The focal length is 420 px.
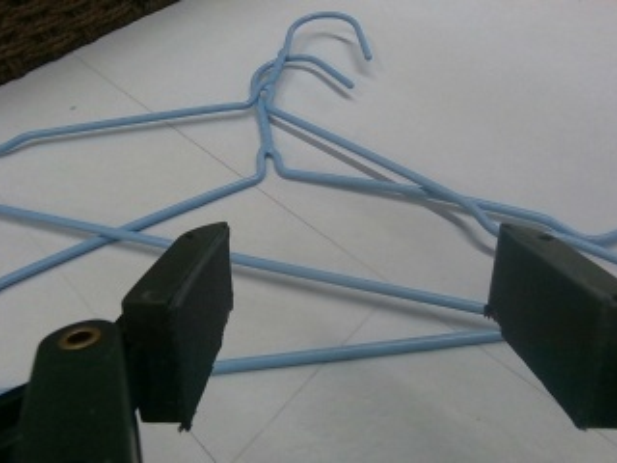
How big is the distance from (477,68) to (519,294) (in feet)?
0.708

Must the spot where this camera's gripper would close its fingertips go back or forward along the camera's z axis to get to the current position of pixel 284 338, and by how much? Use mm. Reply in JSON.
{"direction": "forward", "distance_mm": 52}

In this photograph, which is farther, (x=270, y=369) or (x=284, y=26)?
(x=284, y=26)

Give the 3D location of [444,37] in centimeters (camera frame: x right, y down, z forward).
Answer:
(9.4, -13.3, 28.3)

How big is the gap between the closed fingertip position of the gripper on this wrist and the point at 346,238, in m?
0.079

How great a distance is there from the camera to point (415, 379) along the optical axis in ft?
0.496

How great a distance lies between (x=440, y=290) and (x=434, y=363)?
0.032m

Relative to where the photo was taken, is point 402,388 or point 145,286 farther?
point 402,388

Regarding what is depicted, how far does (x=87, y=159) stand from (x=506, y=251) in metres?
0.222

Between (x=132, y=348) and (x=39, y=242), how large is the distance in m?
0.167

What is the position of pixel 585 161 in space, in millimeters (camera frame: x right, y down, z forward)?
(142, -36, 208)

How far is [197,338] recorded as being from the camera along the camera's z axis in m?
0.077

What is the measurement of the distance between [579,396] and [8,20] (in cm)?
34.5

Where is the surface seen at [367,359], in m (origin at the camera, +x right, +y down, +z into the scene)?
(0.022, 0.048, 0.157)

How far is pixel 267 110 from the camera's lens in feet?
0.809

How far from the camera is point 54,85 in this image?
278 millimetres

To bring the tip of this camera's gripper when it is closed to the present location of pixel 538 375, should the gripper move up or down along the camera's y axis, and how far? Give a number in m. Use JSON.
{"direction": "down", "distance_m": 0.023}

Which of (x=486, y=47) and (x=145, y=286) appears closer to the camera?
(x=145, y=286)

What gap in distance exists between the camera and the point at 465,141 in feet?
0.729

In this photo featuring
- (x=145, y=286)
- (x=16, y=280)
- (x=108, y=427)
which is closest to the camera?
(x=108, y=427)

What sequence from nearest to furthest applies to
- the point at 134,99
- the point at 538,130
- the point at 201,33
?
the point at 538,130
the point at 134,99
the point at 201,33

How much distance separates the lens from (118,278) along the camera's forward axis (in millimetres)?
187

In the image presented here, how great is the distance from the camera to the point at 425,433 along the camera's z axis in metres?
0.140

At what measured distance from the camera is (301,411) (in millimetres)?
148

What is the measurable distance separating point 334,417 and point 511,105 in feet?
0.652

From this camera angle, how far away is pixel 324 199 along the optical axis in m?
0.205

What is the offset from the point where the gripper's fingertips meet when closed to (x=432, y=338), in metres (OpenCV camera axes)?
(0.034, 0.034, 0.045)
